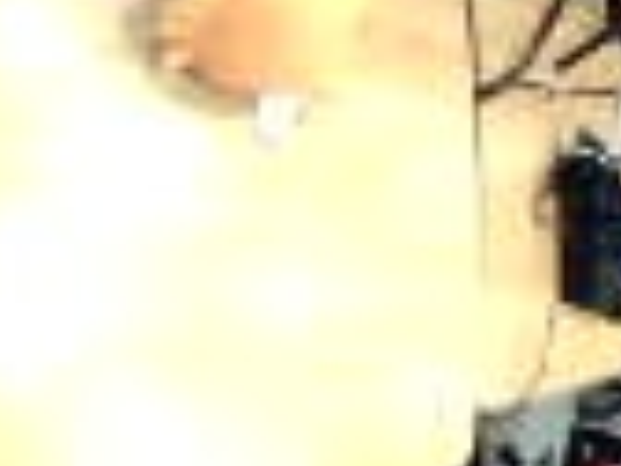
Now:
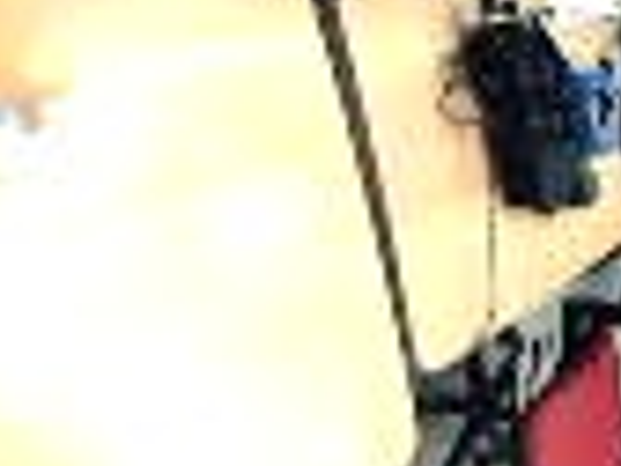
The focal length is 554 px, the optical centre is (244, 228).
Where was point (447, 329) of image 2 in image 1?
[500, 377]
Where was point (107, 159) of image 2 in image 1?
[334, 158]
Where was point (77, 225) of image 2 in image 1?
[307, 196]
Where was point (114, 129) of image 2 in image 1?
[343, 140]
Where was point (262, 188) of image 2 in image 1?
[419, 216]
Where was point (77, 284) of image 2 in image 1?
[297, 236]
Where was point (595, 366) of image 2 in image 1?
out of view
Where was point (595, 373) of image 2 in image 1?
out of view
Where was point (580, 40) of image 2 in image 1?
out of view
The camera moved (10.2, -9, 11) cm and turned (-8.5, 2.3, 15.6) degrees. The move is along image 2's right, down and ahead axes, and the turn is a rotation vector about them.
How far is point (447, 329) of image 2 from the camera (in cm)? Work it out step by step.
Same point in image 1: (500, 377)
Lens distortion: too large to triangulate
Estimated depth ≈ 49.8 cm
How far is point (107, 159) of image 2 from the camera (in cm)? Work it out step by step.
Same point in image 1: (334, 158)
Lens distortion: small
With the camera's turn undone = (334, 158) rotated by (8.5, -2.3, -15.6) degrees = (280, 54)
Shift in x = 280 - 107 = 173 px
Pixels from centre = 280 - 244 = 36 px
Depth = (focal length × move right - pixels from centre × move ahead) / shift = (554 × 10.2 - 36 × 11) / 173 = (5650.8 - 396) / 173 = 5254.8 / 173 = 30.4 cm
